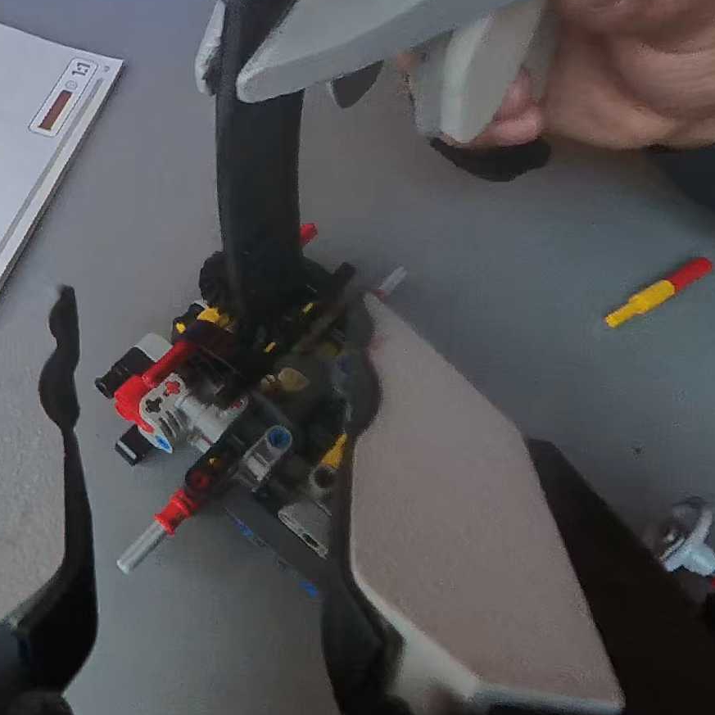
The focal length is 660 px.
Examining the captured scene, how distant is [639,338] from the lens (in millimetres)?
273

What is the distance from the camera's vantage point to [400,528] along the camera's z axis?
3.19 inches

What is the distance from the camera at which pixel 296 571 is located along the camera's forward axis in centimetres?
18.3

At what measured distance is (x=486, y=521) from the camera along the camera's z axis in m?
0.084

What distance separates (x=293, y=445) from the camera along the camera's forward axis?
180 mm

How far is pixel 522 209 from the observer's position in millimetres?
289
